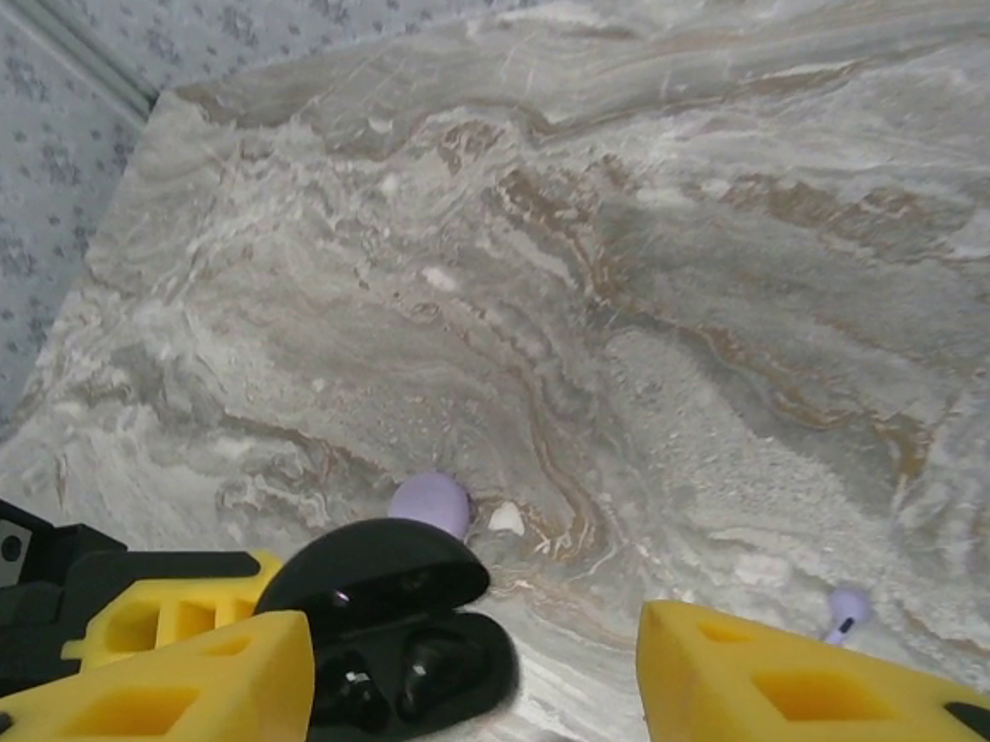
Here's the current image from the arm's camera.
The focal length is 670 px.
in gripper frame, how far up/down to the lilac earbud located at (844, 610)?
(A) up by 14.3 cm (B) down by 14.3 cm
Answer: B
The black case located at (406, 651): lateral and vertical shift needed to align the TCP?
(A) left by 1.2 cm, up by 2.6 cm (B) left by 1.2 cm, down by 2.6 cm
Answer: B
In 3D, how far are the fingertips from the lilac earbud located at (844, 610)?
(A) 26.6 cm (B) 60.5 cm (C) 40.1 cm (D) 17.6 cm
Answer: A
